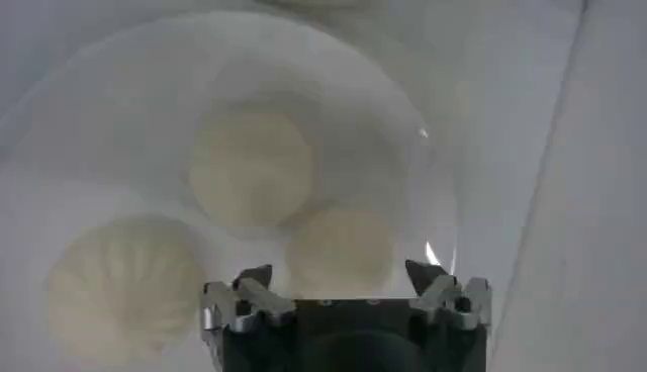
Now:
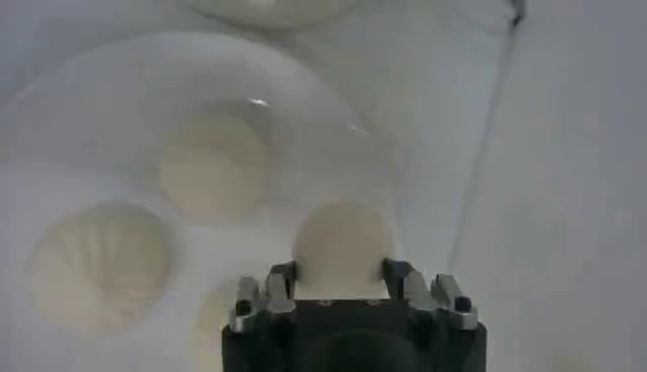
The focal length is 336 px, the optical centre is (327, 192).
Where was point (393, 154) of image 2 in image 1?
[455, 150]
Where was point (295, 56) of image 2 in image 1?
[342, 37]
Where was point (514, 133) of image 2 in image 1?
[599, 122]
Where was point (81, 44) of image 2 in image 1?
[97, 31]
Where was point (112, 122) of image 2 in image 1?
[135, 122]
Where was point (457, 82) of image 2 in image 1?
[526, 63]
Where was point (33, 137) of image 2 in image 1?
[46, 143]
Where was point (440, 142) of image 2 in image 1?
[507, 134]
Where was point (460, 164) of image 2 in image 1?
[530, 159]
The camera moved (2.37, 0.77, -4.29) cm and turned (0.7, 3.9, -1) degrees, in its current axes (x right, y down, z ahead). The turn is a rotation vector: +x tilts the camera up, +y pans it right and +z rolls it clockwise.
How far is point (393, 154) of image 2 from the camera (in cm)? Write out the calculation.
In image 1: (455, 150)
Lens distortion: small
Corrected for the turn = (455, 150) rotated by (-0.7, -3.9, 1) degrees = (430, 157)
Shift in x = 430 − 393 = 37 px
Pixels from centre = 430 − 327 = 103 px
Depth = (focal length × move right − pixels from centre × move ahead) / shift = (336 × 2.37 − 103 × (-4.29)) / 37 = (796.32 − (-441.87)) / 37 = 1238.19 / 37 = 33.5 cm
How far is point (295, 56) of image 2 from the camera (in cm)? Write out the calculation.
In image 1: (342, 37)
Lens distortion: small
Corrected for the turn = (342, 37) rotated by (-0.7, -3.9, 1) degrees = (322, 42)
Shift in x = 322 − 295 = 27 px
Pixels from centre = 322 − 327 = -5 px
Depth = (focal length × move right − pixels from centre × move ahead) / shift = (336 × 2.37 − (-5) × (-4.29)) / 27 = (796.32 − 21.45) / 27 = 774.87 / 27 = 28.7 cm
